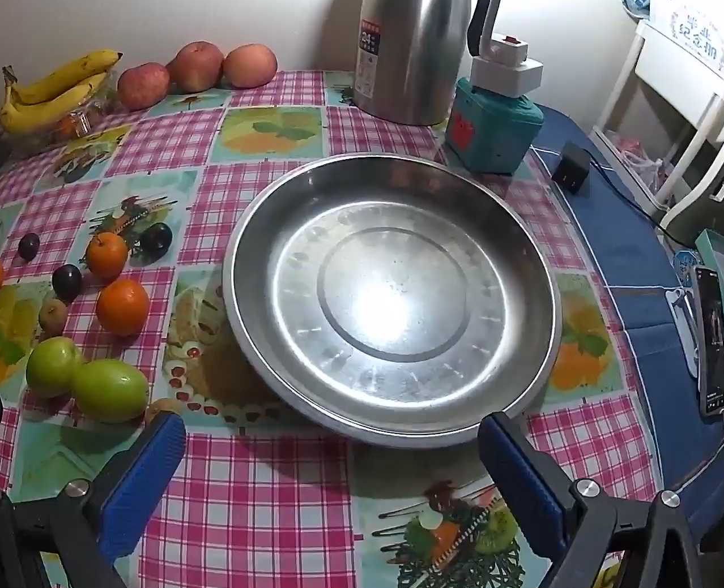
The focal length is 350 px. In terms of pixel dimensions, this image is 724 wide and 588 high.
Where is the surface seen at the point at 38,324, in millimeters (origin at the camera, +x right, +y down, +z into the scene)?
(-266, 21, 194)

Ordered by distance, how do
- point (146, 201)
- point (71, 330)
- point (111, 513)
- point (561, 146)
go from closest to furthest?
point (111, 513) → point (71, 330) → point (146, 201) → point (561, 146)

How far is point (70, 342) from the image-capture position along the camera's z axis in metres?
0.170

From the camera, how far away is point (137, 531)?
5.8 centimetres

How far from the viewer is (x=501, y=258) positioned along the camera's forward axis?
271 millimetres

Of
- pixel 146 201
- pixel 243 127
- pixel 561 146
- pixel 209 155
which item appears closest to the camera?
pixel 146 201

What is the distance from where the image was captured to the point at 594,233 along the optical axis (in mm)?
330

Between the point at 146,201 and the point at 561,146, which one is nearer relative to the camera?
the point at 146,201

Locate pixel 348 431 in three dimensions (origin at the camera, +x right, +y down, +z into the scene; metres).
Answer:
(-0.006, 0.068, 0.163)

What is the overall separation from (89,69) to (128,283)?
40.3cm

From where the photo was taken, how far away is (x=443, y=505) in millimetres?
168

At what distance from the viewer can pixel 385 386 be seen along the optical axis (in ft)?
0.691

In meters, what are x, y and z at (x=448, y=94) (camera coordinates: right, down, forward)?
(0.110, -0.243, 0.366)

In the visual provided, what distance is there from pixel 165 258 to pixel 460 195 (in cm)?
25.1

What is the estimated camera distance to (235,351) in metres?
0.211

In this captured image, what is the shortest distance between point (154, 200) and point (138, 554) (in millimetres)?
292

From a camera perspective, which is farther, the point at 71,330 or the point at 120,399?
the point at 71,330

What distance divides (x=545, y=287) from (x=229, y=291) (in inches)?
8.64

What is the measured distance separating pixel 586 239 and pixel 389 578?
1.187ft

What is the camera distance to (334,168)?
0.275 meters

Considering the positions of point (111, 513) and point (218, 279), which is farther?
point (218, 279)

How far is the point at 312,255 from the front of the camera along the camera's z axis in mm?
257

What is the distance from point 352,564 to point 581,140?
2.132 ft
